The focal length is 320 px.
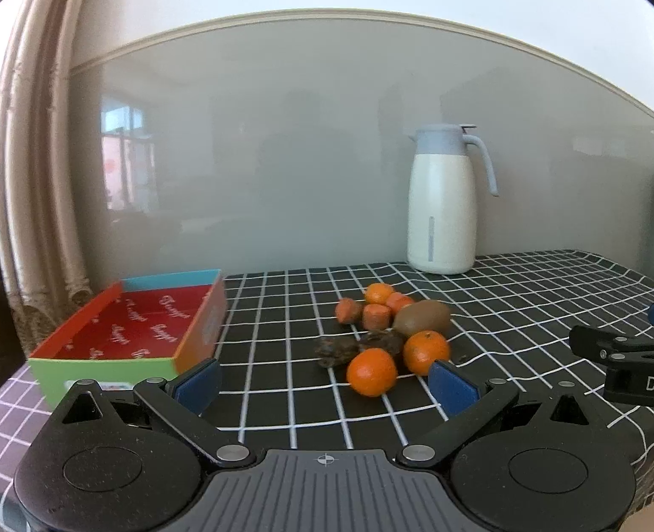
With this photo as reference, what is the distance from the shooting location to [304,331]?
35.5 centimetres

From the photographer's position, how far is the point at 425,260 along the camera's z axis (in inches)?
20.66

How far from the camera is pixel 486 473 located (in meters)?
0.047

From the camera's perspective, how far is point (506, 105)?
57.0 centimetres

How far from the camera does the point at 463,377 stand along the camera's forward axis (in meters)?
0.102

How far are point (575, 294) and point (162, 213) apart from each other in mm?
761

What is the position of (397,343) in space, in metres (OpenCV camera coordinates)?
(0.065, 0.070, 0.281)

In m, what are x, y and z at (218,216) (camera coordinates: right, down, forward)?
(-0.205, -0.096, 0.576)

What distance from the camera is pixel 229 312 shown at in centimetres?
41.4

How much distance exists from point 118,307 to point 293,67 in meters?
0.514

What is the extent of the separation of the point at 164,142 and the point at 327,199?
346 millimetres

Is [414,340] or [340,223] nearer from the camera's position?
[414,340]

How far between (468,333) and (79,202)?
762 mm

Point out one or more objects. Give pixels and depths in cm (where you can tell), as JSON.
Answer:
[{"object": "white thermos jug", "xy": [443, 204], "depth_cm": 48.9}, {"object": "curtain", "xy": [34, 162]}, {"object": "brown kiwi", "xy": [422, 317], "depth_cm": 29.6}, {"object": "empty red-lined cardboard box", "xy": [132, 327], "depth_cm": 35.9}]

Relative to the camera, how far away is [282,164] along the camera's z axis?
566 millimetres

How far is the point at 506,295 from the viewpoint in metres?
0.423

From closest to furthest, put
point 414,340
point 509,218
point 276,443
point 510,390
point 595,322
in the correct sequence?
point 510,390
point 276,443
point 414,340
point 595,322
point 509,218

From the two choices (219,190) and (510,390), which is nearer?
(510,390)
